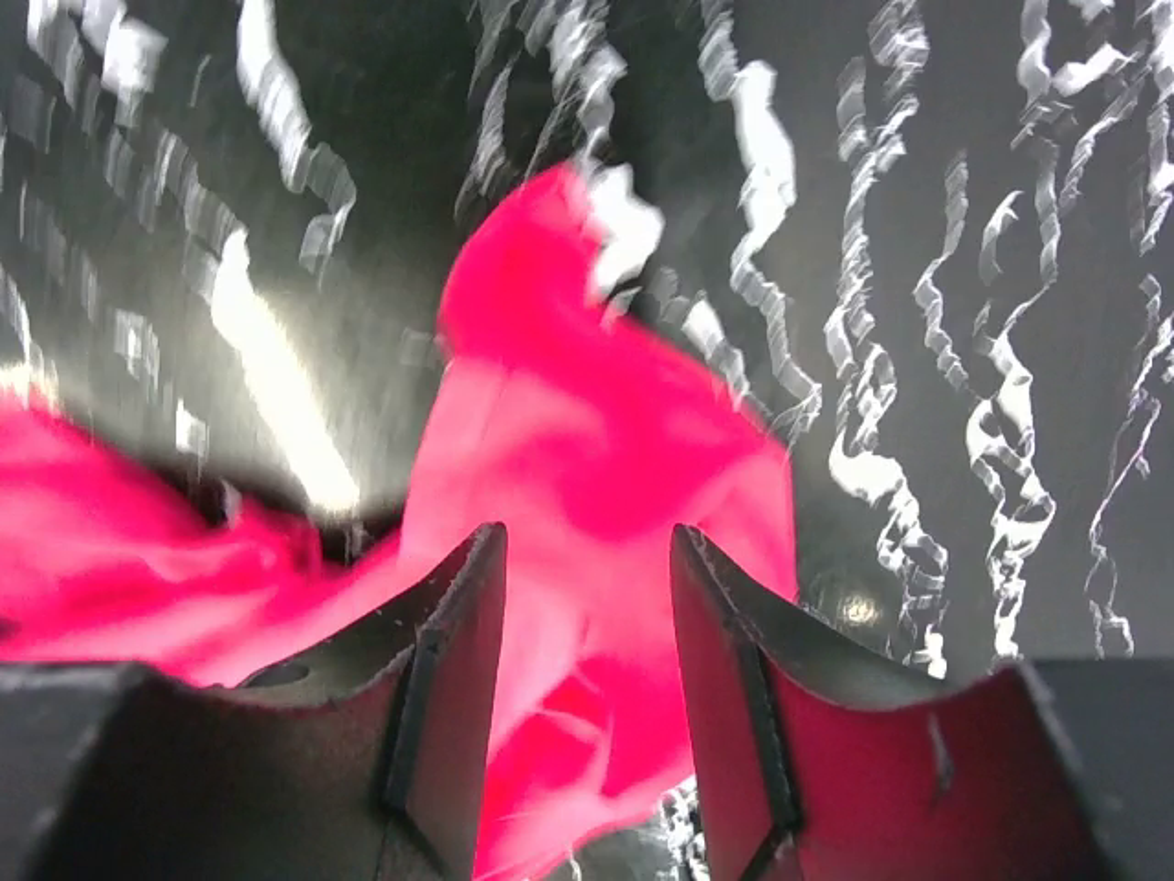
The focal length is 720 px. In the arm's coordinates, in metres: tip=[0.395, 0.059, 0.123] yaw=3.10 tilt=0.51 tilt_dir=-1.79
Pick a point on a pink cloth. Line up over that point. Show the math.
Pink cloth: pixel (576, 432)
Spot straight below the gripper: (562, 409)
Error right in the picture ≈ 0.004 m
Error up in the picture ≈ -0.008 m
Picture right, in the arm's axes = (cos(yaw), sin(yaw)) = (cos(3.10), sin(3.10)) = (-0.999, 0.042)
Picture up, in the arm's axes = (-sin(yaw), cos(yaw)) = (-0.042, -0.999)
Move = error right × picture right + error up × picture up = 0.004 × (-0.999, 0.042) + (-0.008) × (-0.042, -0.999) = (-0.004, 0.008) m
Goal = tip + move = (0.395, 0.059) + (-0.004, 0.008) = (0.391, 0.067) m
Length of the move = √((-0.004)² + 0.008²) = 0.009 m
Lined up to begin with (within 0.02 m)? 0.009 < 0.02, so yes
